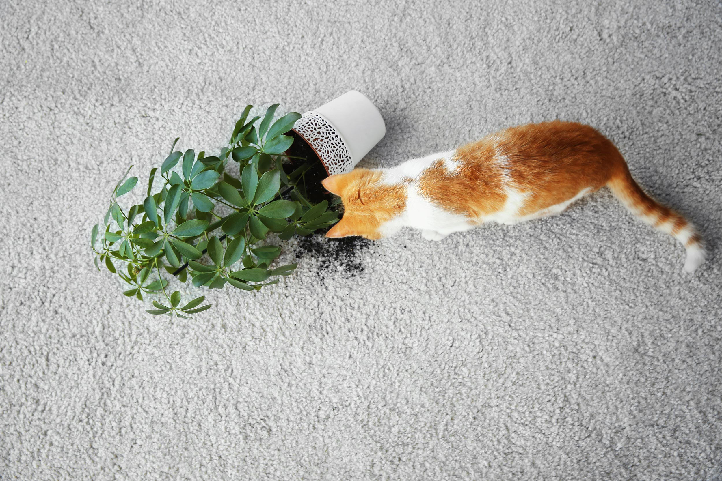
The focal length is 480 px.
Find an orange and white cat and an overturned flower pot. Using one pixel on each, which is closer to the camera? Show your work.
Orange and white cat: at (499, 187), depth ≈ 62.2 cm
Overturned flower pot: at (338, 132), depth ≈ 72.2 cm
Compare the depths: 62.2 < 72.2
Closer to the camera: orange and white cat
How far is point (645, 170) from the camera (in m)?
0.76
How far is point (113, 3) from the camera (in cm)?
87.8
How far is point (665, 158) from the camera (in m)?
0.76
